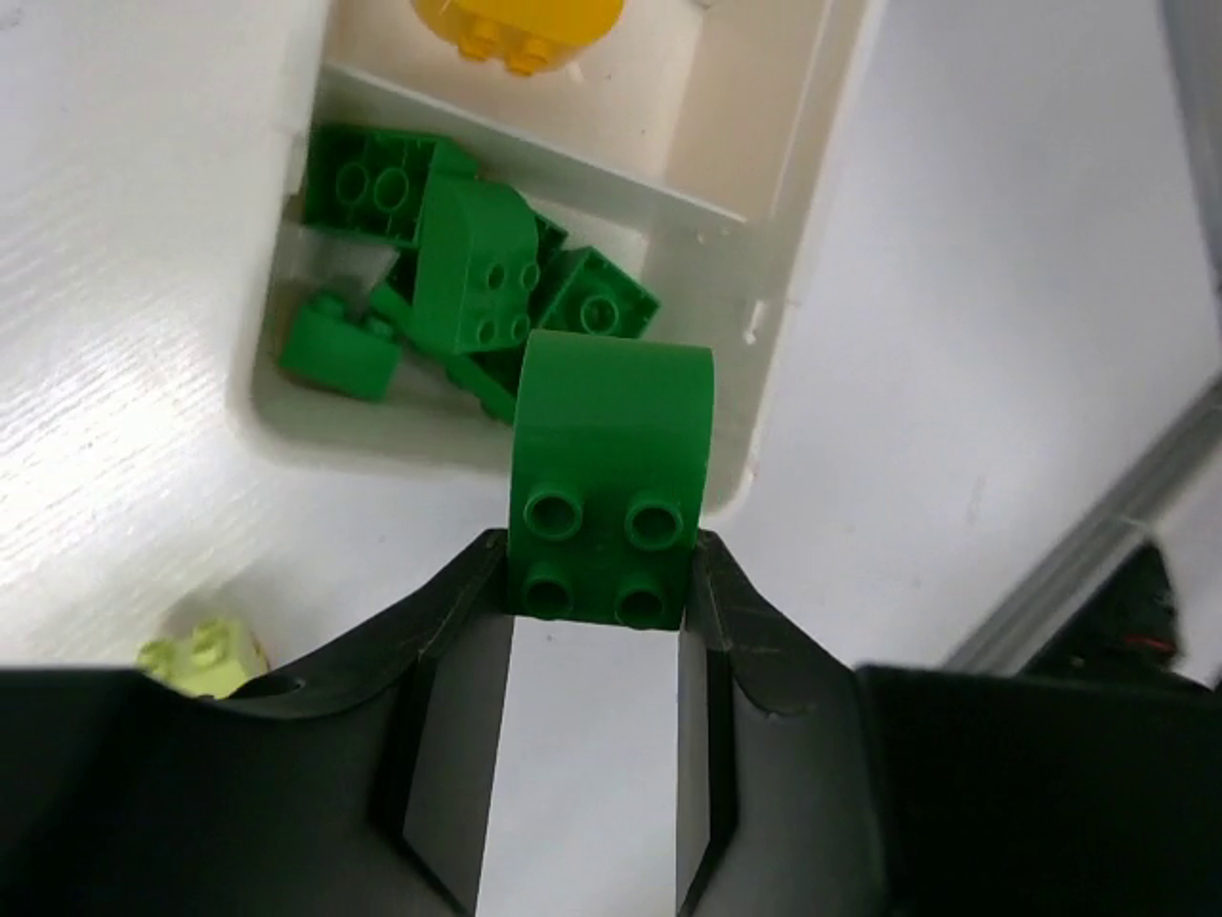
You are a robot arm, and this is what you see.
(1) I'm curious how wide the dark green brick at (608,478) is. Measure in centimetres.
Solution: 3.1 cm.
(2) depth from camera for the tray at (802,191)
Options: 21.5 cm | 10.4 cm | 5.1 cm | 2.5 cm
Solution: 21.5 cm
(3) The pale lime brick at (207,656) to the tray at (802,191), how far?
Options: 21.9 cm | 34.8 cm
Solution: 21.9 cm
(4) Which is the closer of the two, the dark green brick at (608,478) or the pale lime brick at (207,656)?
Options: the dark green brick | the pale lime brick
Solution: the dark green brick
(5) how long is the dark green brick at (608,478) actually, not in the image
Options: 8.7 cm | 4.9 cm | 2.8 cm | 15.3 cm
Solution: 4.9 cm
